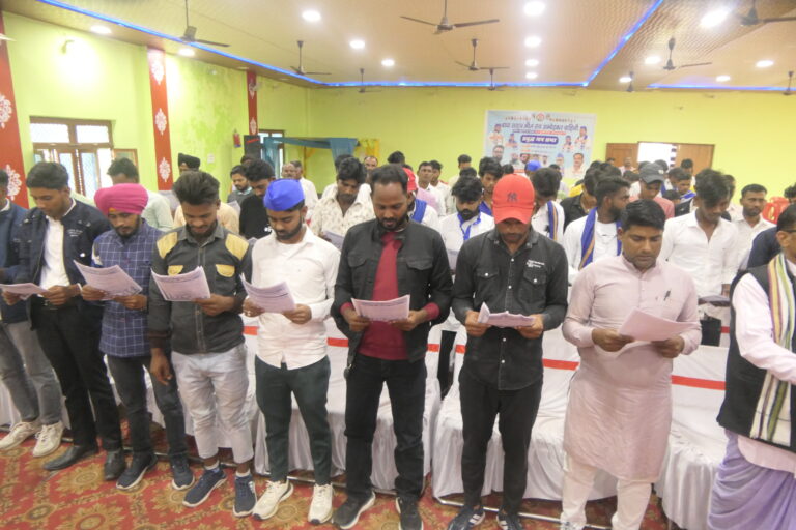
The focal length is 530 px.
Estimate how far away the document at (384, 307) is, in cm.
208.2
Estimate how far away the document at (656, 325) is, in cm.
197.4
